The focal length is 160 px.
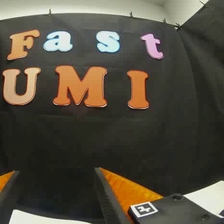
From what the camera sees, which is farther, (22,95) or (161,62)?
(161,62)

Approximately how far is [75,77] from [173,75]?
80.5cm

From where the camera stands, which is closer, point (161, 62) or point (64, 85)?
point (64, 85)

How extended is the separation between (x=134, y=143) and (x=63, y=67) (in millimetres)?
808

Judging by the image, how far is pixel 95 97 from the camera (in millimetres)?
1081

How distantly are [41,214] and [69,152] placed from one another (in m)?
0.751

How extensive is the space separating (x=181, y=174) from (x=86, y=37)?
149.7 cm

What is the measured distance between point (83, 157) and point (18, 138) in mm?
513

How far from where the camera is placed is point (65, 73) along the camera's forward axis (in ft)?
3.480

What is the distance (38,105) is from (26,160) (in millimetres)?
490

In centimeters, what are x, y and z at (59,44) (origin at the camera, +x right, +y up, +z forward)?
(-37.4, 62.2, 108.9)

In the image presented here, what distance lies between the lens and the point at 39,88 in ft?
3.377

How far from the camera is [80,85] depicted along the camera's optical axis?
106.9cm

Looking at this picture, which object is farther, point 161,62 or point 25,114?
point 161,62

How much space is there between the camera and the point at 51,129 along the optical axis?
3.354 feet

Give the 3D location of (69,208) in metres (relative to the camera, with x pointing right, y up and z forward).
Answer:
(-0.262, -0.900, 1.016)

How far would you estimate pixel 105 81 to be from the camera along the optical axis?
3.635 ft

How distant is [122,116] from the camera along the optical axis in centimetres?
110.6

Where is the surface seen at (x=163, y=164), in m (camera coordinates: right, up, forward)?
(0.432, -0.448, 1.129)

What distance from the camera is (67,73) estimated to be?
1.064 metres

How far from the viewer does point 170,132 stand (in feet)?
3.802
